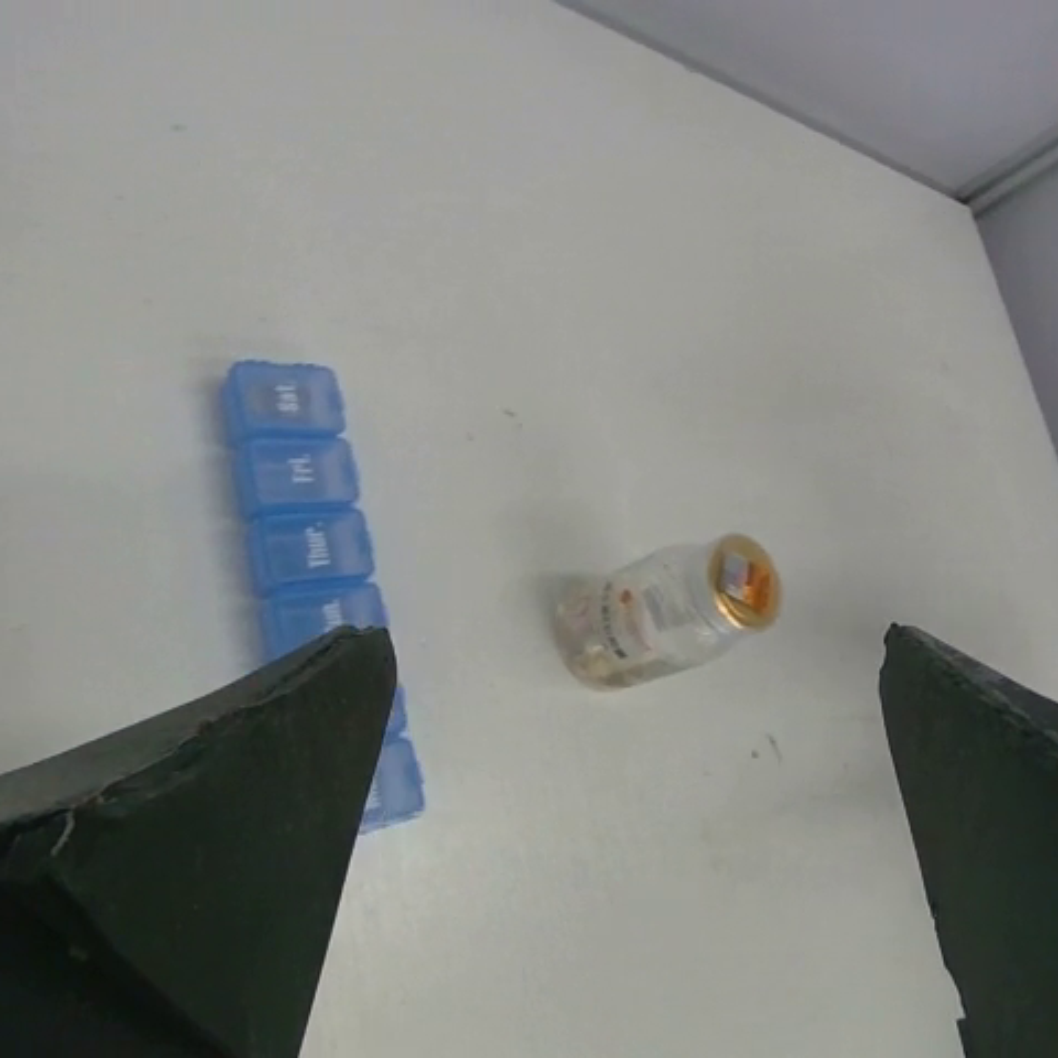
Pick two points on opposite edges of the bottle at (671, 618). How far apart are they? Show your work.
True size: about 4.7 cm
Edges: (647, 556), (690, 667)
Apparent size = sqrt((690 - 647)^2 + (667 - 556)^2) = 119 px
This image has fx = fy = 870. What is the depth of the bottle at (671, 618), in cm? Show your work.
Depth = focal length * true size / apparent size = 870 * 4.7 / 119 = 34.4 cm
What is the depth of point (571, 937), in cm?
34.2
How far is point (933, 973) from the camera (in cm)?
47.1
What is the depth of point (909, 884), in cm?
48.1
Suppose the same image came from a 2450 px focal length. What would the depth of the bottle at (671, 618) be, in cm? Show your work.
Depth = focal length * true size / apparent size = 2450 * 4.7 / 119 = 96.8 cm
